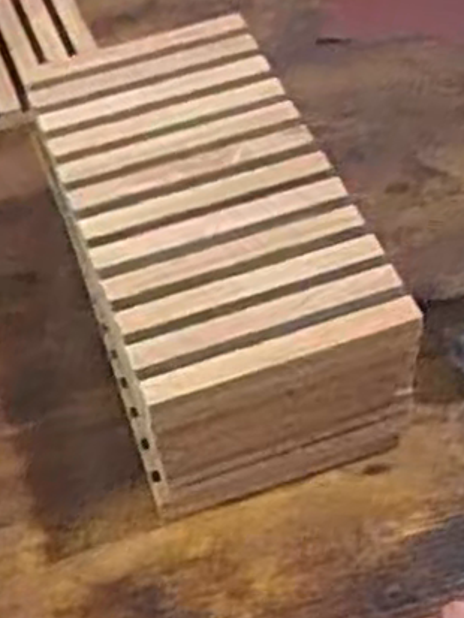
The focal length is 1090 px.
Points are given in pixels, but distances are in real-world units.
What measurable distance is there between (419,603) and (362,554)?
0.053 meters

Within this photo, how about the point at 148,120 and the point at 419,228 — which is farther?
the point at 419,228

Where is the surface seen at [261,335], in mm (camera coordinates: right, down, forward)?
(19, 18, 696)

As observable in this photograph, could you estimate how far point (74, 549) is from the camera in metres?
0.776

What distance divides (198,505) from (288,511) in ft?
0.214

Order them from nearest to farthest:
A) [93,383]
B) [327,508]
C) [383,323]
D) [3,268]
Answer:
[383,323], [327,508], [93,383], [3,268]

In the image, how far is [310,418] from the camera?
0.751 metres

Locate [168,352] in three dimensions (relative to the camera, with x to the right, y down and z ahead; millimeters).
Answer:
(-40, 28, 689)

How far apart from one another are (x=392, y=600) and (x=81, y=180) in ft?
1.230

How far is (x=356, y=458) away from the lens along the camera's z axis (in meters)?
0.801

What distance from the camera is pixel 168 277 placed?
74.2 cm

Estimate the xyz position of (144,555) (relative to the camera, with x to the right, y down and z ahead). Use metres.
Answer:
(-0.062, 0.175, 0.767)

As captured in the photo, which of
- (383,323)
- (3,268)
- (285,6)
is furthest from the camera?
(285,6)

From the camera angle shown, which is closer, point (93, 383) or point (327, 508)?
point (327, 508)

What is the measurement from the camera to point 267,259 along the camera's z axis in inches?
29.52

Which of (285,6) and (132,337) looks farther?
(285,6)

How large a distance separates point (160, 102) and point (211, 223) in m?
0.147

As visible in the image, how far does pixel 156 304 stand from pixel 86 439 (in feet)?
0.579

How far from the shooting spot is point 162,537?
77.7 centimetres

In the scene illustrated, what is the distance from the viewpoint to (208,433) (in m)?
0.725

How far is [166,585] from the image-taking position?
2.459ft

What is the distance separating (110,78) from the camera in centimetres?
89.3

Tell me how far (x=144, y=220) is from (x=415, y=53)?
18.59 inches
